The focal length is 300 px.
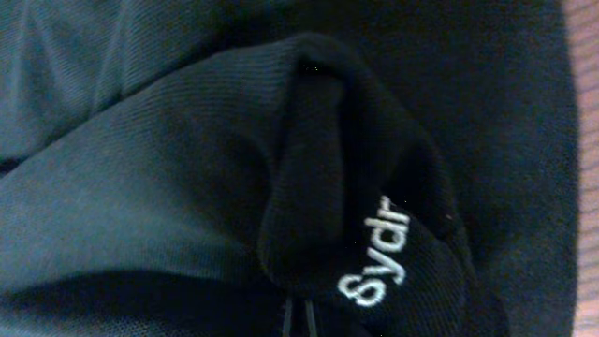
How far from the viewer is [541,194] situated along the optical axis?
0.282ft

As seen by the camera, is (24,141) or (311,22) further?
(24,141)

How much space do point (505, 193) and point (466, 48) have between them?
0.043m

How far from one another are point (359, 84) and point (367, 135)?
0.014 metres

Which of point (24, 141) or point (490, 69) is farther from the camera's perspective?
point (24, 141)

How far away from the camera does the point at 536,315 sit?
90 mm

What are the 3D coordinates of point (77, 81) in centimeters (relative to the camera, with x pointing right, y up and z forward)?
(-8.1, 3.1, 11.1)

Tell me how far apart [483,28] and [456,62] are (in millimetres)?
11

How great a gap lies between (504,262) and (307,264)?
5.9 centimetres

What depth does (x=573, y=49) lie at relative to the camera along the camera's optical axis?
78 millimetres

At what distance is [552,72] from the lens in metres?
0.080

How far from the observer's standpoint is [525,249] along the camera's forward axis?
88 mm

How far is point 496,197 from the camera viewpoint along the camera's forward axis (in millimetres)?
87

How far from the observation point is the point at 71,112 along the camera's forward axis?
113mm

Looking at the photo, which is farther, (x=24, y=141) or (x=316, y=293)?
(x=24, y=141)

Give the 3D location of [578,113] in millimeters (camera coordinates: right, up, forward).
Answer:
(75, 14, 80)

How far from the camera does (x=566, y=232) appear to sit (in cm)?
8.6
